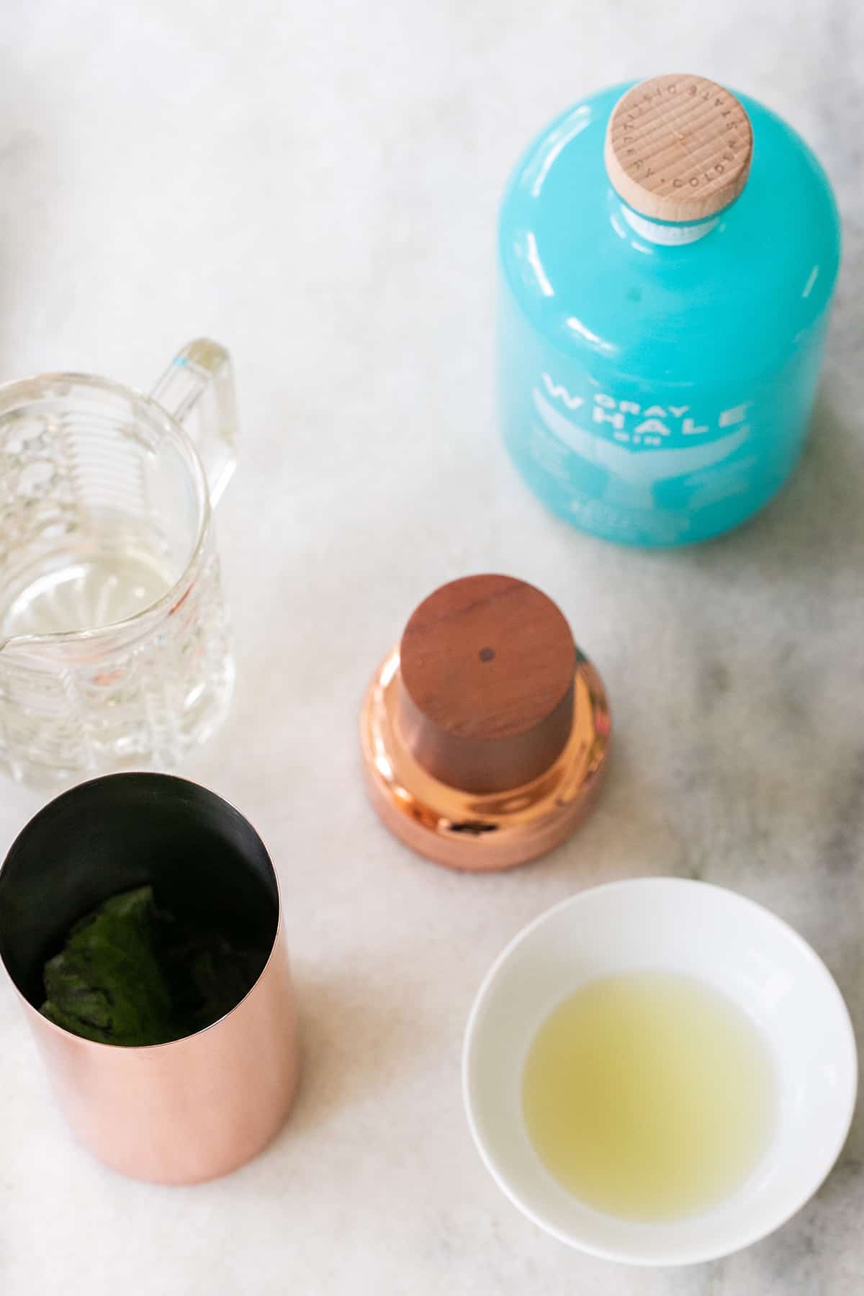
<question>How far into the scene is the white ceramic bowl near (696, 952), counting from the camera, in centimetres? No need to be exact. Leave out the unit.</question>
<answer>81</answer>
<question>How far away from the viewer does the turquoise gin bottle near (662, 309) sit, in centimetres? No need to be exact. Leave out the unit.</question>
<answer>80</answer>
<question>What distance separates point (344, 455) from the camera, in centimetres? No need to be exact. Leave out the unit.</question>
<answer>92</answer>
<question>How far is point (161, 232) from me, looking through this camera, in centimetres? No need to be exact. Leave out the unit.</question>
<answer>95</answer>
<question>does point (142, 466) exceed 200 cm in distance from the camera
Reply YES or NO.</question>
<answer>NO.</answer>
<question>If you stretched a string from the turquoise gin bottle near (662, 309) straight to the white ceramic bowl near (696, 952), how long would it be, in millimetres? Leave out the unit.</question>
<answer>201</answer>
